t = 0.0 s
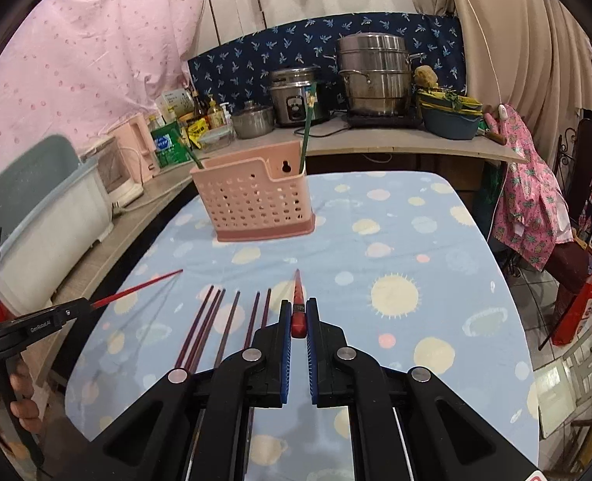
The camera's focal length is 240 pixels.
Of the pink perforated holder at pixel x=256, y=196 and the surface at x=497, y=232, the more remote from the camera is the surface at x=497, y=232.
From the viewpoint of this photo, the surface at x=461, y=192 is seventy-three centimetres away.
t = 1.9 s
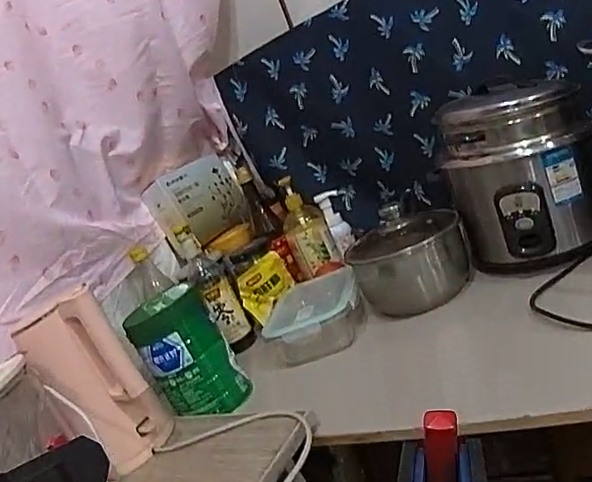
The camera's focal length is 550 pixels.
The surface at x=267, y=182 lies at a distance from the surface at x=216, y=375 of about fifty-seven centimetres.
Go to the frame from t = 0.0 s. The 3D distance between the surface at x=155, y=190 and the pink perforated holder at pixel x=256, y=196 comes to forty-three centimetres.
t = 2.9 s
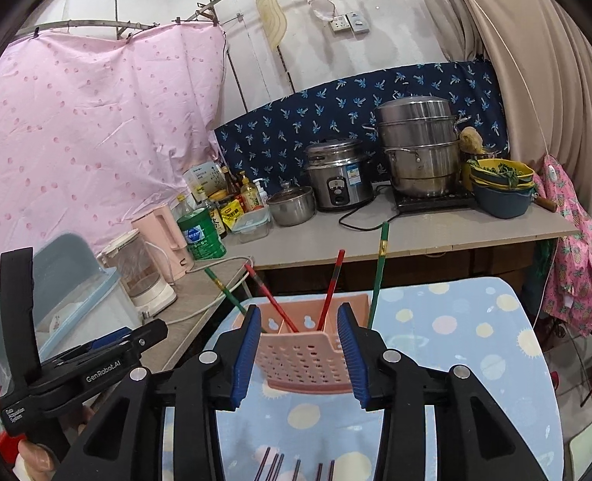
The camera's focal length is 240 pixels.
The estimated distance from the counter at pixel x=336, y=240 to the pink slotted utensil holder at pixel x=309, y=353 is forty-six centimetres.
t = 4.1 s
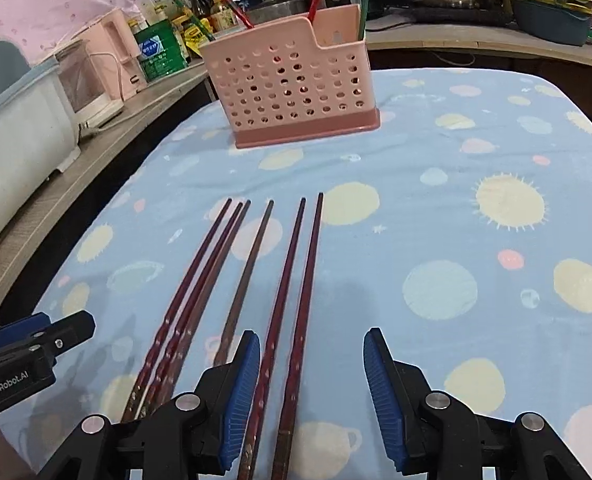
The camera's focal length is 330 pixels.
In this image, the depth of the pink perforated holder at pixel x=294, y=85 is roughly thirty-three centimetres.
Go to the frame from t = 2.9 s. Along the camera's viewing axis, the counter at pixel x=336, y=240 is seventy centimetres out.
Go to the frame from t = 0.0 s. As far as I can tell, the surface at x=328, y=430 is seventeen centimetres from the camera.
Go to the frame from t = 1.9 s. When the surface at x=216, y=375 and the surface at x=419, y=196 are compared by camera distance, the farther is the surface at x=419, y=196.
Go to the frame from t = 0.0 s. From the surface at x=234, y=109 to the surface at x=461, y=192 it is one hundred twenty-two centimetres.
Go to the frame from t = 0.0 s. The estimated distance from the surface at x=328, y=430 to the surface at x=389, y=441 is nineteen centimetres.
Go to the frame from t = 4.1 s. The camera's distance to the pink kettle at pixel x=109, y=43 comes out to sixty centimetres.
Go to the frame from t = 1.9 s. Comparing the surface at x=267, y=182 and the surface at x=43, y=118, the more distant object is the surface at x=267, y=182.
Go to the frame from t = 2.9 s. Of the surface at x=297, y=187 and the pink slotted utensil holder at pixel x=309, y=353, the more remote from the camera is the surface at x=297, y=187.
